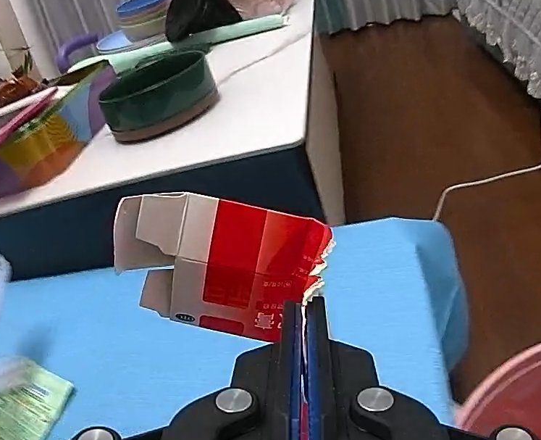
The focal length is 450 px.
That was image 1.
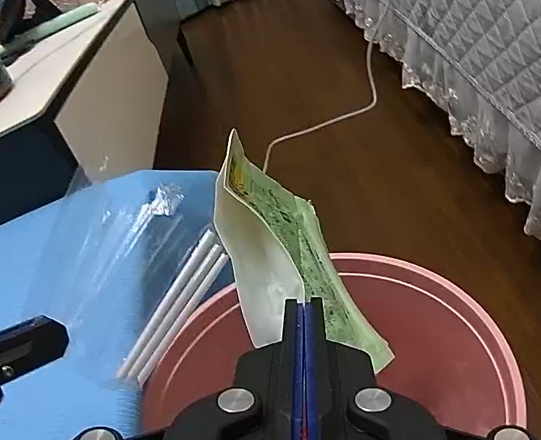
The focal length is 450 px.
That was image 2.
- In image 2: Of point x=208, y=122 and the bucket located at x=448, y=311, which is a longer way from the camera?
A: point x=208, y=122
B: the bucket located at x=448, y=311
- A
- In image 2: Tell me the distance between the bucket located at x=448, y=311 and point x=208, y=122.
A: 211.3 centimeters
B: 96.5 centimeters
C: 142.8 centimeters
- B
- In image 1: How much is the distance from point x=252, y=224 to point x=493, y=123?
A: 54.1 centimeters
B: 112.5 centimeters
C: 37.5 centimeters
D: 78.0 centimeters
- B
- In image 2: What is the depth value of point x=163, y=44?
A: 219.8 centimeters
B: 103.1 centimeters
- B
